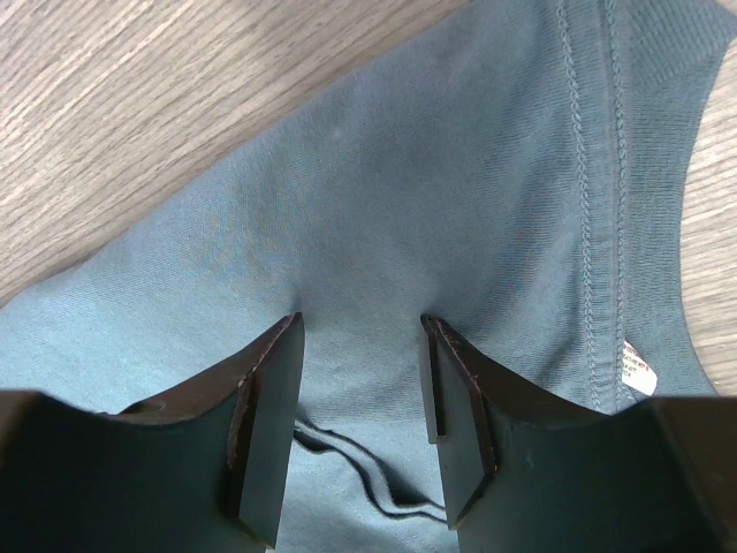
How far across, left or right, is the white label seen at (638,375) from the jaws? Report lengths in mm. 86 mm to the right.
